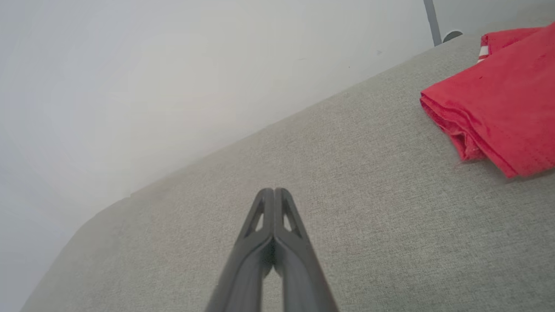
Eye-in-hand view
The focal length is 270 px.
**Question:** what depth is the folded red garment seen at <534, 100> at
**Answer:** 0.19 m

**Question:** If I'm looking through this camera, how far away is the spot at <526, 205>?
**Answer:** 0.17 m

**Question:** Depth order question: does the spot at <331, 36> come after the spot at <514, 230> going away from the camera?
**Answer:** yep

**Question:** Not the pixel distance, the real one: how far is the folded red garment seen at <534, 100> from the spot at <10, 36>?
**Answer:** 0.77 m

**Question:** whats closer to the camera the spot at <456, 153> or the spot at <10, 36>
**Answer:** the spot at <456, 153>

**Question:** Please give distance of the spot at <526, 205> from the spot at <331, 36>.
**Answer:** 0.48 m

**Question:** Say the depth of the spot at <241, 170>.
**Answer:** 0.38 m

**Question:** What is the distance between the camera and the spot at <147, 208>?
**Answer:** 0.47 m

